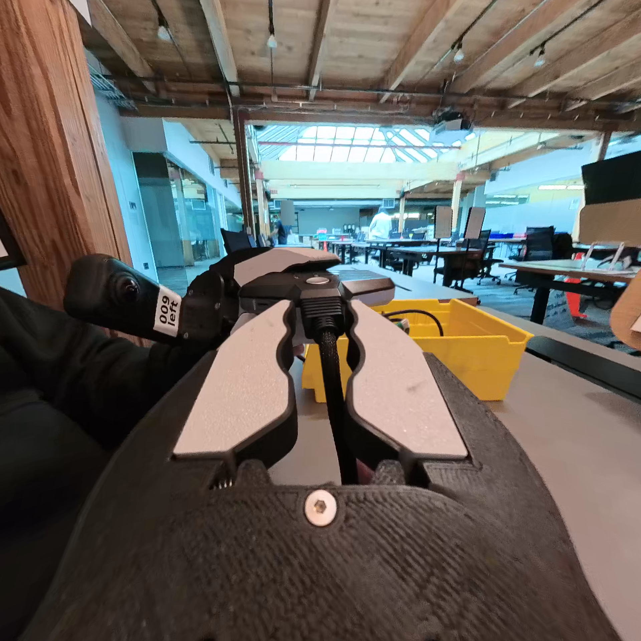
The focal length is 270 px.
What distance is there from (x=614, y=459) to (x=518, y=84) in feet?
22.412

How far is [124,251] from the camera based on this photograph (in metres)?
0.755

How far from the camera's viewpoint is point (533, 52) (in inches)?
152.46

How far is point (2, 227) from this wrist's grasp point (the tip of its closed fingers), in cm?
77.1

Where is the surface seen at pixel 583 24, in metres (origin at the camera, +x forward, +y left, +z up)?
(3.389, -3.309, 3.734)

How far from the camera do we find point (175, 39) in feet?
11.491

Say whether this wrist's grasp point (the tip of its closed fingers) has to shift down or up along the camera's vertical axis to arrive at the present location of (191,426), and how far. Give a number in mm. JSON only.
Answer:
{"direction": "down", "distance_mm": 35}

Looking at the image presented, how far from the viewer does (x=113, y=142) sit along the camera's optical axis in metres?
4.092

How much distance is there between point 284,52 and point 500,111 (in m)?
4.023

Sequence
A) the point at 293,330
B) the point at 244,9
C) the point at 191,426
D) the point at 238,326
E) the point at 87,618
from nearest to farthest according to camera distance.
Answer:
the point at 87,618 < the point at 191,426 < the point at 293,330 < the point at 238,326 < the point at 244,9

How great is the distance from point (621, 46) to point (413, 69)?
2.722 m

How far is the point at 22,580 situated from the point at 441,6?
185.85 inches

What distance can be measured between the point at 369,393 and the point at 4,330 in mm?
397

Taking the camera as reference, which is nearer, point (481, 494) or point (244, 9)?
point (481, 494)

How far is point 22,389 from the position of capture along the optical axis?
0.261 m

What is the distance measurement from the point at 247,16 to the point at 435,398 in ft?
15.819

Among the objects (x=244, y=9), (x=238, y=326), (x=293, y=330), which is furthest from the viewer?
(x=244, y=9)

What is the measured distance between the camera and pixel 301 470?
0.270 m

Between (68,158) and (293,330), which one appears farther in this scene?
(68,158)

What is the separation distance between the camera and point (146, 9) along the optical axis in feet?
10.006

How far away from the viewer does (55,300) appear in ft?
2.127

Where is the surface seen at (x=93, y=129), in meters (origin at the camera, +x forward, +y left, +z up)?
(0.661, 0.558, 0.469)

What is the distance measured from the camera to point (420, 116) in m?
4.800

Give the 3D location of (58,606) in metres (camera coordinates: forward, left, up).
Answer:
(0.042, 0.041, -0.044)

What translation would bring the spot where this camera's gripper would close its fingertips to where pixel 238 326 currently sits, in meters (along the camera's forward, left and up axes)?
(0.060, 0.063, -0.013)

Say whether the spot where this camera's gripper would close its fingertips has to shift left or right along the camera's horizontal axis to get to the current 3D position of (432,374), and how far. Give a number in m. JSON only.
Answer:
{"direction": "right", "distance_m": 0.035}
